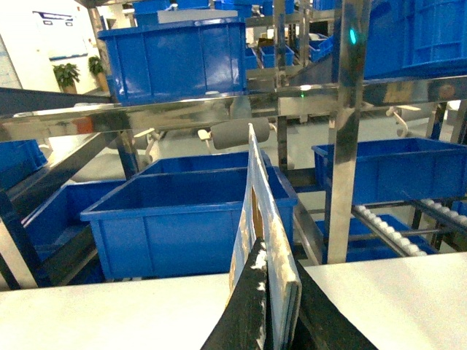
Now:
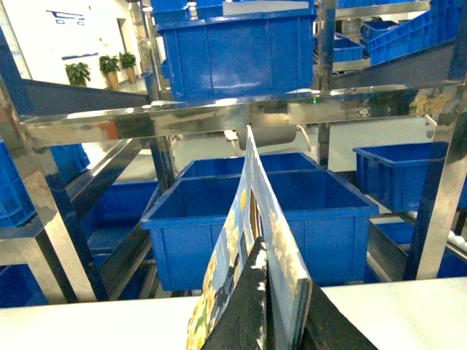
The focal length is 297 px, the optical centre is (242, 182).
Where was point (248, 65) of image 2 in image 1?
[184, 68]
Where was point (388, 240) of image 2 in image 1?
[317, 230]
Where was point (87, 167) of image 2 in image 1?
[43, 165]
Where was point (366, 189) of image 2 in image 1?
[321, 184]
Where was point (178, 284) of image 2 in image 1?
[118, 272]
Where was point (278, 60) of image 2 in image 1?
[211, 64]
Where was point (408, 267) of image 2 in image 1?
[323, 254]
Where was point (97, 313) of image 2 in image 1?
[35, 297]
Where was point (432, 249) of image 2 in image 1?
[337, 236]
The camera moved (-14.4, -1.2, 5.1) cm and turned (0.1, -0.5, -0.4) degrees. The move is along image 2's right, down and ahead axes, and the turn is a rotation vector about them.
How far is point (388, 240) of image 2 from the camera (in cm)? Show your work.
In image 1: (317, 230)
Lens distortion: small
With the camera's turn undone = (317, 230) rotated by (-0.1, 0.5, 0.4) degrees = (319, 231)
Disparity in x = 319 - 388 = -69 px
Pixels from centre = 319 - 242 = 77 px
Depth = (focal length × move right - pixels from centre × move ahead) / disparity = (297 × (-14.4) - 77 × 5.1) / (-69) = (-4276.8 - 392.7) / (-69) = -4669.5 / (-69) = 67.7 cm
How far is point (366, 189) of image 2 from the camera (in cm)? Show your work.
In image 1: (321, 184)
Lens distortion: small
With the camera's turn undone = (321, 184) rotated by (-0.1, 0.5, 0.4) degrees = (324, 185)
Disparity in x = 324 - 366 = -42 px
Pixels from centre = 324 - 242 = 82 px
Depth = (focal length × move right - pixels from centre × move ahead) / disparity = (297 × (-14.4) - 82 × 5.1) / (-42) = (-4276.8 - 418.2) / (-42) = -4695 / (-42) = 111.8 cm
